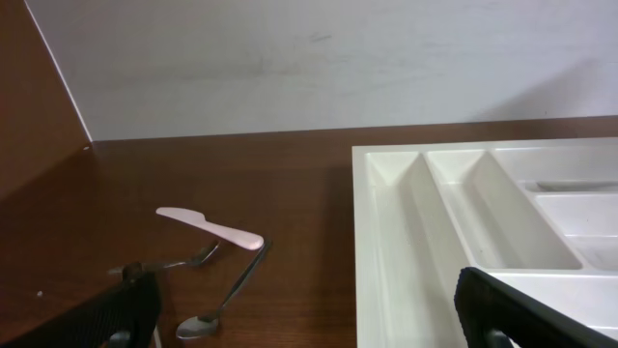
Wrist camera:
TCP to the pale pink plastic knife at pixel [245, 240] along tool axis = 8.6 inches
the pale pink plastic knife at pixel [245, 240] sideways correction = left: 2.9 inches
lateral correction for the grey metal spoon at pixel [198, 327] = left
the grey metal spoon at pixel [198, 327] approach depth from the fingertips = 4.4 inches
